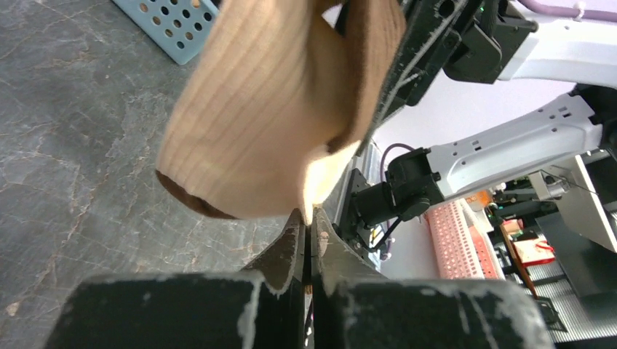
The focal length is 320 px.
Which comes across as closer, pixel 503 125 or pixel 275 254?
pixel 275 254

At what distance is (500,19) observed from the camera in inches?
10.03

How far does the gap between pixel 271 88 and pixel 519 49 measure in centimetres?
25.6

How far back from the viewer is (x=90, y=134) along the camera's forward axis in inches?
9.22

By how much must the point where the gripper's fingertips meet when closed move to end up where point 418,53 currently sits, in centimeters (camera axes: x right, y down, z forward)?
(5.4, -7.9, 0.7)

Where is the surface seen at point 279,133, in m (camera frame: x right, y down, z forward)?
(-0.015, -0.018, 0.136)

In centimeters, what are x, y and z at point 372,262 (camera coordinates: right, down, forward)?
(9.5, 14.0, 50.9)

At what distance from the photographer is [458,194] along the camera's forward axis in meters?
0.448

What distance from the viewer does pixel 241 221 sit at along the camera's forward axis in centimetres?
32.4

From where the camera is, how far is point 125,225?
228 millimetres

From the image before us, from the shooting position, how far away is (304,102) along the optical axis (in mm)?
131

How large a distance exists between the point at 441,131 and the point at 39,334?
76.8 centimetres

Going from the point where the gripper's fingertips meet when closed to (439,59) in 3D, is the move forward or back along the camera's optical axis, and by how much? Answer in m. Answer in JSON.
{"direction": "forward", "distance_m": 0.040}

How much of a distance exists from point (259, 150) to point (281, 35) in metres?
0.048

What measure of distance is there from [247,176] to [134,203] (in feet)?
0.472

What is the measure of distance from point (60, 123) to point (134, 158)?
0.175ft

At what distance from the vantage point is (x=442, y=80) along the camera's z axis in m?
0.691

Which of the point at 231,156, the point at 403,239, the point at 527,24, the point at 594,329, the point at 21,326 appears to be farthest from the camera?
the point at 594,329

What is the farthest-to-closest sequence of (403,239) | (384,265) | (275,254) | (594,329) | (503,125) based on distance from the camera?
(594,329) → (403,239) → (384,265) → (503,125) → (275,254)

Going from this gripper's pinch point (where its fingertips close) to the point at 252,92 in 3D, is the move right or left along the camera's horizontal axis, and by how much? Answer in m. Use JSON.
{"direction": "left", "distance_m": 0.022}

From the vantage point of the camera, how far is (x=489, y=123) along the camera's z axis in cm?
72.0

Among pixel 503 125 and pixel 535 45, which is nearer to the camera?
pixel 535 45

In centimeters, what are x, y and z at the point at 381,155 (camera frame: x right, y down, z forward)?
(17.5, -5.2, 81.1)

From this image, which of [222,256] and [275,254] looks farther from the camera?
[222,256]

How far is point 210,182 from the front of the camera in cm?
14.7

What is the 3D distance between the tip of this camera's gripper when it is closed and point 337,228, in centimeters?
33.1

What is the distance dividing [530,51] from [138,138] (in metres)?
0.349
